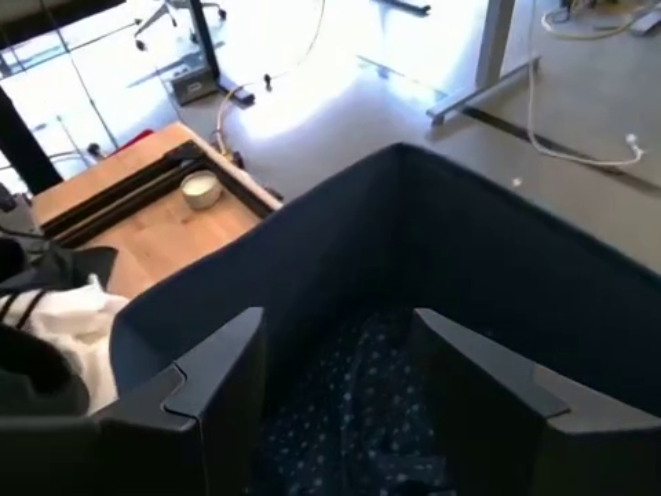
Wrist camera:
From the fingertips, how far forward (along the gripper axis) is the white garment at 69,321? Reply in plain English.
Projected onto the approach axis, the distance from the fingertips to the white garment at 69,321 comes to 30.7 cm.
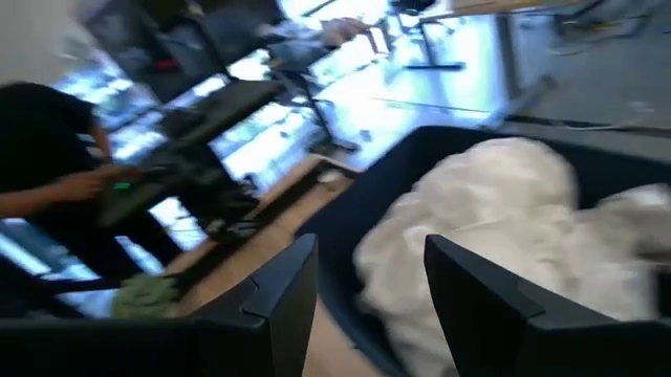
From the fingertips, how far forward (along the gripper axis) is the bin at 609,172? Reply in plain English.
Projected onto the approach axis, the distance from the fingertips to the bin at 609,172 comes to 22.2 cm.
